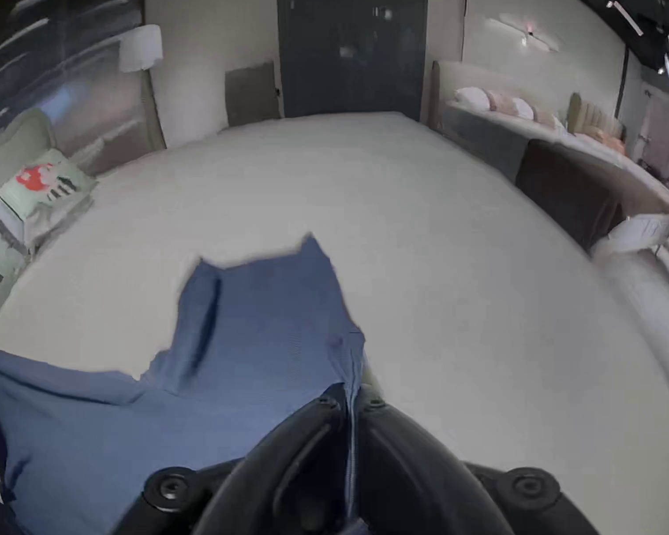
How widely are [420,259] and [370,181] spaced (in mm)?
214

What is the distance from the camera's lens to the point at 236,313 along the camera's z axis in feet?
0.681

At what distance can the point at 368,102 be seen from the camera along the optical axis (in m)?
2.220

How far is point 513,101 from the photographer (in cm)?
171.7

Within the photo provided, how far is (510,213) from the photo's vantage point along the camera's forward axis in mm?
343

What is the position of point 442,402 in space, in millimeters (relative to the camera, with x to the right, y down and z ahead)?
(79, 101, 157)

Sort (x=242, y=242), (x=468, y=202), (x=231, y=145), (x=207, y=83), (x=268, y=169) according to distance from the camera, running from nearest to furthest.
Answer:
1. (x=242, y=242)
2. (x=468, y=202)
3. (x=268, y=169)
4. (x=231, y=145)
5. (x=207, y=83)

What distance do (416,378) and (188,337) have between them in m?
0.197

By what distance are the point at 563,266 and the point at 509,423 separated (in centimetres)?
25.0

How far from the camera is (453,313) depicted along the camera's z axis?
215 millimetres

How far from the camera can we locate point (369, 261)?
10.75 inches

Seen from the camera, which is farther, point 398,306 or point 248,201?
point 248,201

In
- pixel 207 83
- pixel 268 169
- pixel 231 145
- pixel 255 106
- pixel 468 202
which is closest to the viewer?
pixel 468 202

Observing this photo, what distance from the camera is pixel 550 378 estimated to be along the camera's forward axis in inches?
5.96

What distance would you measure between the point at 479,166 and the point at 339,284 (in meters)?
0.495

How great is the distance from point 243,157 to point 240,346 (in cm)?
55.6

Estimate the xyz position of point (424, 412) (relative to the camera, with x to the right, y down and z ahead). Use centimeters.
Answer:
(6.4, 10.5, 15.4)

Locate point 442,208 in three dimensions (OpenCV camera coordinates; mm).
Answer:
(162, -91, 351)

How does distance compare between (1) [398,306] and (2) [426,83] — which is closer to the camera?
(1) [398,306]

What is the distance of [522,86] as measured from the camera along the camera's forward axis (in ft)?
5.929

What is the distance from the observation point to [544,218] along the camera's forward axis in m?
0.337

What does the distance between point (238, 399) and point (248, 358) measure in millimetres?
33

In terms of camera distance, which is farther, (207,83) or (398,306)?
(207,83)
